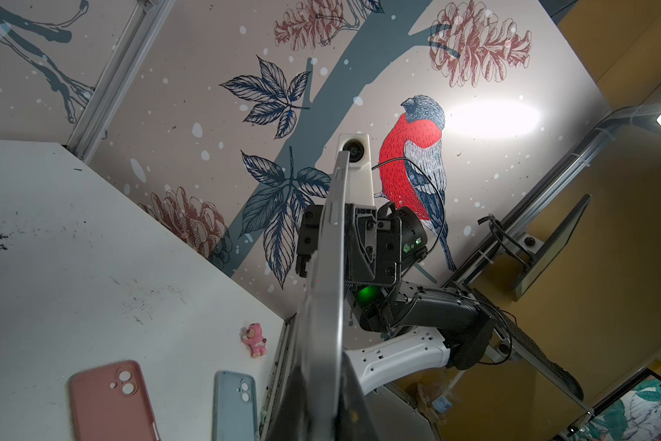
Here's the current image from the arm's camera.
Input: Given the gripper's current pointing direction, how far ahead of the fingertips is the case at pixel (115, 425)?
Output: 111 mm ahead.
Input: Horizontal and vertical move so the jaws point at the case at pixel (115, 425)?
Output: Jog 246 mm left and 257 mm down.
